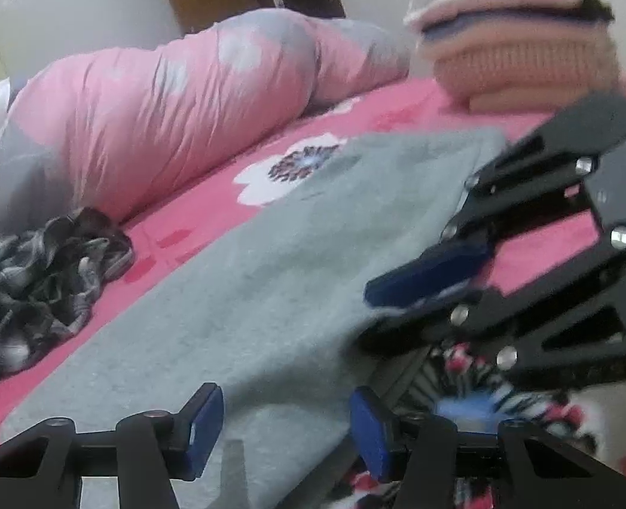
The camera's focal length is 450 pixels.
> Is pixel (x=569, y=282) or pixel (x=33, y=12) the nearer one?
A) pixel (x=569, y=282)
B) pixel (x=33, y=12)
A)
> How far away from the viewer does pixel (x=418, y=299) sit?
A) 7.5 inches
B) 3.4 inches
A)
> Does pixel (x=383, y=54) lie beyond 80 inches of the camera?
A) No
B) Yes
A)
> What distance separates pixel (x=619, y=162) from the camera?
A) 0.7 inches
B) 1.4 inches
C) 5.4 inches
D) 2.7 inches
C)
